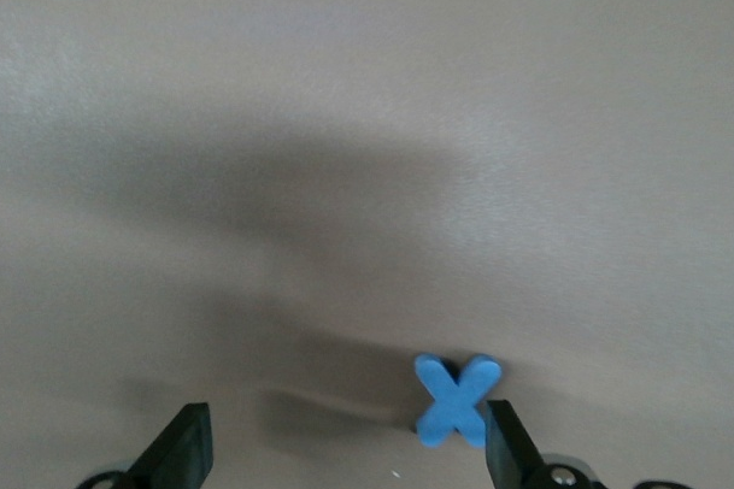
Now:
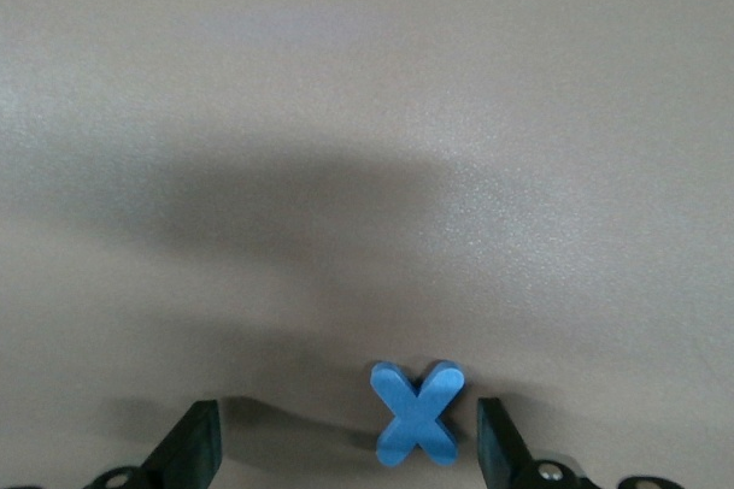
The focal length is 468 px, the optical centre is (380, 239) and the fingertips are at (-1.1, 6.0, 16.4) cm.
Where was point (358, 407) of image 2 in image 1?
[401, 393]
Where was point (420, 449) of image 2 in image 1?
[457, 433]
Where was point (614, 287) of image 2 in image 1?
[636, 293]
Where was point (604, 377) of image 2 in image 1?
[623, 373]
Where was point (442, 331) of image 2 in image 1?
[476, 324]
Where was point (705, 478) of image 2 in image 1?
[710, 468]
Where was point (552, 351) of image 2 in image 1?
[578, 348]
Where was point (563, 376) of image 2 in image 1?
[586, 371]
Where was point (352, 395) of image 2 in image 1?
[397, 382]
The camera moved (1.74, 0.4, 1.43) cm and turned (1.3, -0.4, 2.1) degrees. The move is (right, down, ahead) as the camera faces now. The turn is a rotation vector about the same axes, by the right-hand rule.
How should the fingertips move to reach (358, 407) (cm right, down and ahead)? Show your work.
Match in image 1: (401, 393)
Lens distortion: small
Without the rotation = (401, 393) rotated by (-1.3, 0.4, -2.1) degrees = (410, 404)
Disparity in x = 410 - 358 = 52 px
Pixels from centre = 410 - 380 = 30 px
Depth = (focal length * move right - pixels from centre * move ahead) / disparity = (468 * 1.74 - 30 * 1.43) / 52 = (814.32 - 42.9) / 52 = 771.42 / 52 = 14.8 cm
Right of the camera = (x - centre x) * depth / focal length = (358 - 380) * 14.8 / 468 = -0.7 cm
Down from the camera = (y - centre y) * depth / focal length = (407 - 239) * 14.8 / 468 = 5.3 cm
Offset = (right, down, depth) - fingertips = (-0.7, 5.3, 14.8) - (-1.1, 6.0, 16.4) = (0.4, -0.7, -1.6) cm
If I closed now, would that point be between the fingertips? yes
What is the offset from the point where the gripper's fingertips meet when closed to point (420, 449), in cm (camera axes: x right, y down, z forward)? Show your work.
Match in image 1: (457, 433)
Lens distortion: small
Without the rotation = (457, 433) rotated by (-1.3, 0.4, -2.1) degrees = (468, 443)
Disparity in x = 468 - 420 = 48 px
Pixels from centre = 468 - 380 = 88 px
Depth = (focal length * move right - pixels from centre * move ahead) / disparity = (468 * 1.74 - 88 * 1.43) / 48 = (814.32 - 125.84) / 48 = 688.48 / 48 = 14.3 cm
Right of the camera = (x - centre x) * depth / focal length = (420 - 380) * 14.3 / 468 = 1.2 cm
Down from the camera = (y - centre y) * depth / focal length = (449 - 239) * 14.3 / 468 = 6.4 cm
Offset = (right, down, depth) - fingertips = (1.2, 6.4, 14.3) - (-1.1, 6.0, 16.4) = (2.3, 0.4, -2.1) cm
If I closed now, would that point be between the fingertips? maybe
